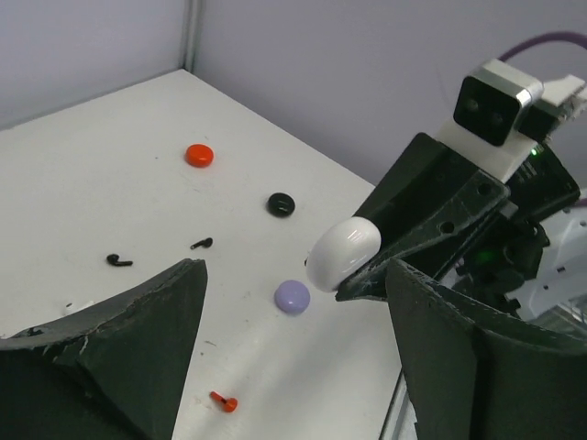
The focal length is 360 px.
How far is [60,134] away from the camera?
589 mm

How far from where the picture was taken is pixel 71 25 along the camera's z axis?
57.9 cm

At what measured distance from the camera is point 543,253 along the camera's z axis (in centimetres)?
35.0

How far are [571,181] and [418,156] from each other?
13.5cm

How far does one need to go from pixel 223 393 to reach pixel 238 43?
2.315 feet

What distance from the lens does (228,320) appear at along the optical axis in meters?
0.468

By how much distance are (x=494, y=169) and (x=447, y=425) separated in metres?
0.198

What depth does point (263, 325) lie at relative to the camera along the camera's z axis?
0.479m

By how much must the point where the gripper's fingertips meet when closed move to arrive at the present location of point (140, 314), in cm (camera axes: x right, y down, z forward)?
(-3.8, 0.5, -6.0)

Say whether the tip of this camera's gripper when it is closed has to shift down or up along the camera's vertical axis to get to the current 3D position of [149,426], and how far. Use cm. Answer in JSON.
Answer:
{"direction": "down", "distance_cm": 3.6}

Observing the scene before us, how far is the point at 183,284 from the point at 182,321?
0.012 meters

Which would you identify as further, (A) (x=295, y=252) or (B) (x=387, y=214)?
(A) (x=295, y=252)

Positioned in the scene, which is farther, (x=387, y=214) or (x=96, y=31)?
(x=96, y=31)

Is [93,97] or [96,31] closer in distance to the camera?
[96,31]

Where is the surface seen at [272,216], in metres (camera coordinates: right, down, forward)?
(-0.036, -0.012, 0.618)

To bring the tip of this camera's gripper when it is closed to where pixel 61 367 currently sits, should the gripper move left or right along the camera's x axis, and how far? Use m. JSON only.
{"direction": "left", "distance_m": 0.040}

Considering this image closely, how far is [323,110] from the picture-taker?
2.557ft

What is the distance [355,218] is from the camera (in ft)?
0.686

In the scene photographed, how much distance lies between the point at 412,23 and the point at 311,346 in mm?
559

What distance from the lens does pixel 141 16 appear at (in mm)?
687

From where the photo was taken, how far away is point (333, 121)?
0.781m

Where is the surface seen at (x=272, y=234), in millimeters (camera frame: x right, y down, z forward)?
(-35, 17, 591)

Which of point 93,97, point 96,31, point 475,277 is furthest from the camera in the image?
point 93,97

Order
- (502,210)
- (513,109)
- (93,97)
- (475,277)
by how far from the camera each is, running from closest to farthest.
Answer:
(513,109) → (502,210) → (475,277) → (93,97)

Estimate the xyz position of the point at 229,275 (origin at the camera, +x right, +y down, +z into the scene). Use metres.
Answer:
(-0.092, 0.074, 0.514)

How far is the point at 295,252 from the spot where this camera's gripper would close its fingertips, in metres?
0.432

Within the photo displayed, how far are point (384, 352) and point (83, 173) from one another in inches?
20.69
